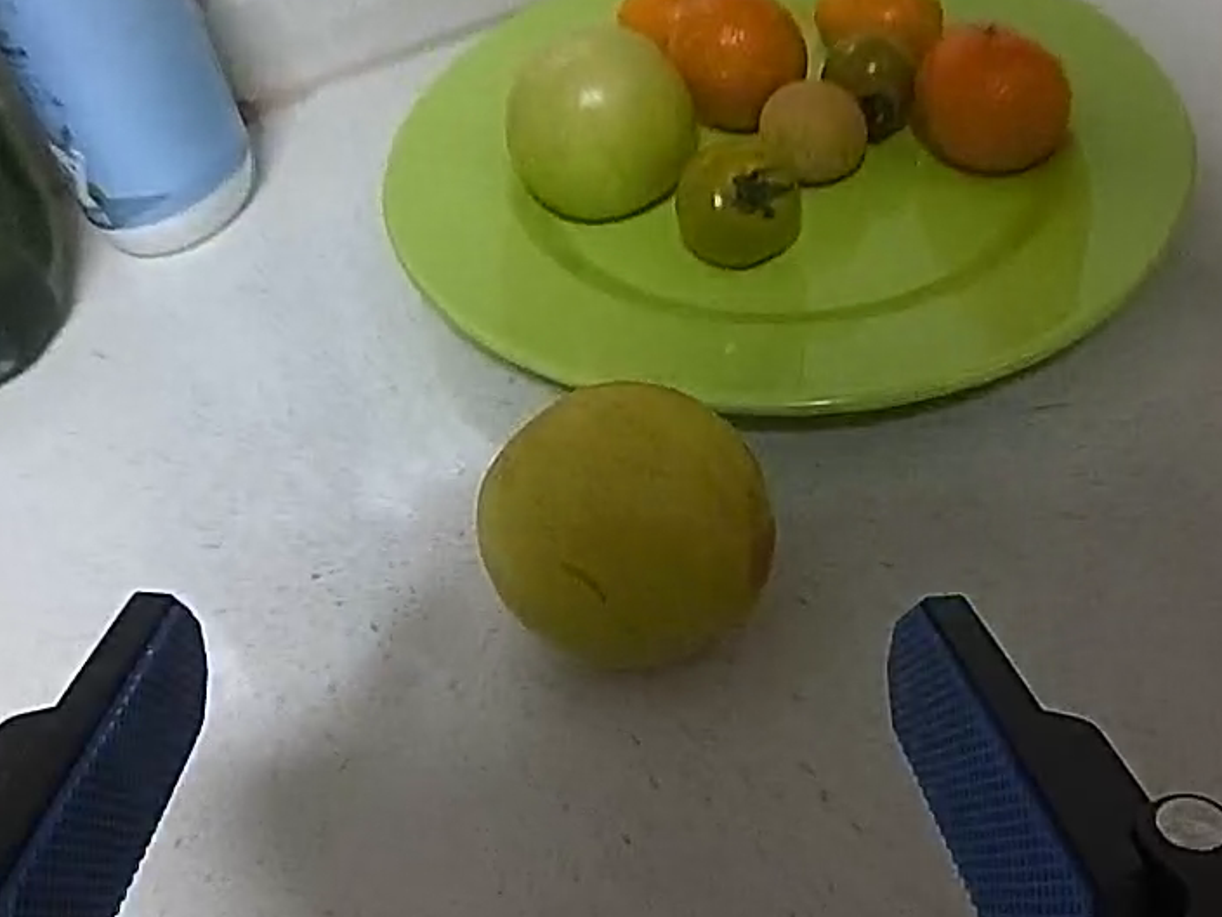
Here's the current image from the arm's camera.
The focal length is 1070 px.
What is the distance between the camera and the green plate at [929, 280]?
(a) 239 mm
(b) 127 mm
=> a
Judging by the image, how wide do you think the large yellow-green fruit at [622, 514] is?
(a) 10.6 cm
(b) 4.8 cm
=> b
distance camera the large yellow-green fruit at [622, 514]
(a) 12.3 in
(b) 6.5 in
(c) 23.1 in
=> b
